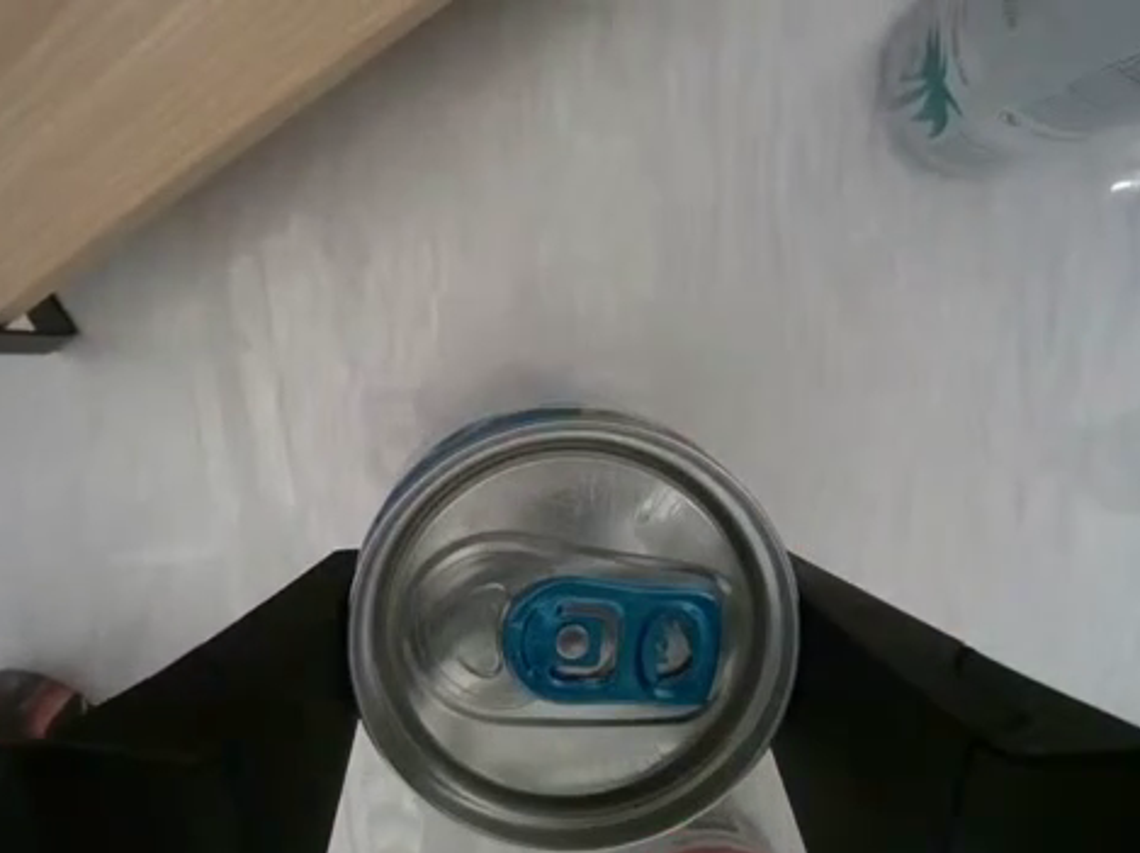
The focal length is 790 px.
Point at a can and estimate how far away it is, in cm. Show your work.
Location: (574, 606)
Edges: (351, 629), (796, 629)
Size in the image = 796 − 351 = 445 px
Physical size ≈ 4.8 cm
Depth = focal length × physical size ÷ size in the image = 790 × 4.8 ÷ 445 = 8.5 cm
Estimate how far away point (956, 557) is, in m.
0.246
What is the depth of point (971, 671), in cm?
7.0
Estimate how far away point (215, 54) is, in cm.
18.9
